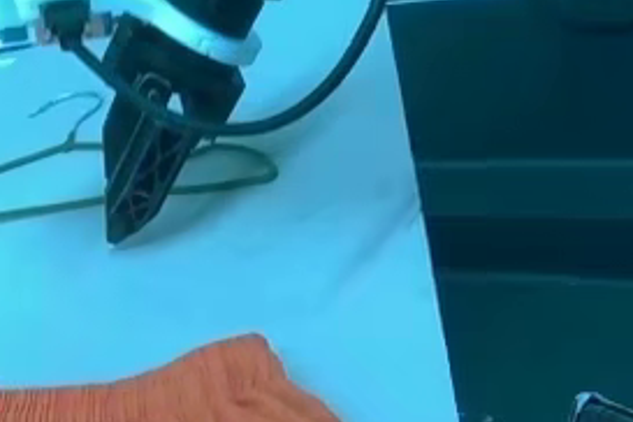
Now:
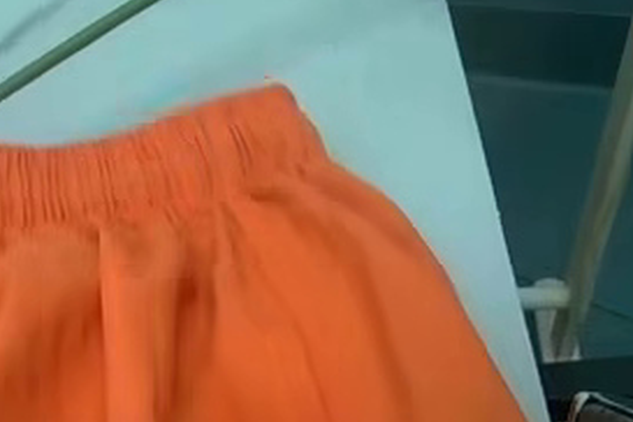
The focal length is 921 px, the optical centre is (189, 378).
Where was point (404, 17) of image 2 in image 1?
[380, 279]
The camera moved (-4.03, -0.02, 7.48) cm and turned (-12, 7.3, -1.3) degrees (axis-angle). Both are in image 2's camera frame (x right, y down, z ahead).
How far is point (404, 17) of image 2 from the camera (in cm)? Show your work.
Same point in image 1: (380, 279)
Lens distortion: small
Without the rotation = (380, 279) rotated by (12, -7.3, 1.3) degrees = (270, 83)
Disparity in x = 270 − 404 = -134 px
Pixels from centre = 270 − 189 = 81 px
Depth = (focal length × move right − pixels from centre × move ahead) ÷ disparity = (921 × (-4.03) − 81 × 7.48) ÷ (-134) = (-3711.63 − 605.88) ÷ (-134) = -4317.51 ÷ (-134) = 32.2 cm
